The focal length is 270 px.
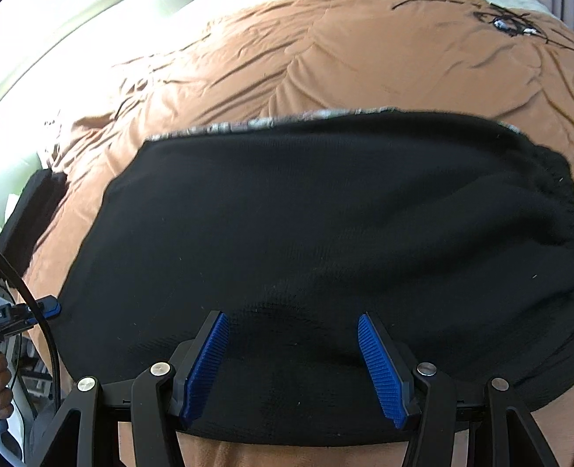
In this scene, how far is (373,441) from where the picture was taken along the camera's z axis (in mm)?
110

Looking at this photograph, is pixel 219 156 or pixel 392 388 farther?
pixel 219 156

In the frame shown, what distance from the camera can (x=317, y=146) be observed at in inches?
8.24

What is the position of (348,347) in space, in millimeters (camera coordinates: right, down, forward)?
(32, 60, 135)

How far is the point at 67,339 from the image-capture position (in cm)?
21.3

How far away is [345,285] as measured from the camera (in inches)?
5.91

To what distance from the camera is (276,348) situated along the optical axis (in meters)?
0.149

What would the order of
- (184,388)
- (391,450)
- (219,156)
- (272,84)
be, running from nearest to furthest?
1. (184,388)
2. (391,450)
3. (219,156)
4. (272,84)

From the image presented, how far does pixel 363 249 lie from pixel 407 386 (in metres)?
0.100

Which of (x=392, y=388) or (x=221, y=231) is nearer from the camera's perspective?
(x=392, y=388)

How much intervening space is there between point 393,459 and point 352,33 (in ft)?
1.638

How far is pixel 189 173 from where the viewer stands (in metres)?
0.257

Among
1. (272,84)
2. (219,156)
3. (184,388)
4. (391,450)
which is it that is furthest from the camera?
(272,84)

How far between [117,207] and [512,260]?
0.374 meters

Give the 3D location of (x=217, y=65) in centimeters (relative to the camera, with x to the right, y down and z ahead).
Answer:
(-13.2, -32.0, 45.0)

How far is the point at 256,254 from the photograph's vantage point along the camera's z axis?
0.611 feet

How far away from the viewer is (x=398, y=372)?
0.227 ft

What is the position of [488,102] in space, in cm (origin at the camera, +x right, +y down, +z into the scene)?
(20.7, -14.0, 20.9)

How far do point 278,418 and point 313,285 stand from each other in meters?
0.079

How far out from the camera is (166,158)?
0.292m

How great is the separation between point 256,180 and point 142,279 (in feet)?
0.422

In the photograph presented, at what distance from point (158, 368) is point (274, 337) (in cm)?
8.8

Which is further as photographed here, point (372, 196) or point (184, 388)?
point (372, 196)
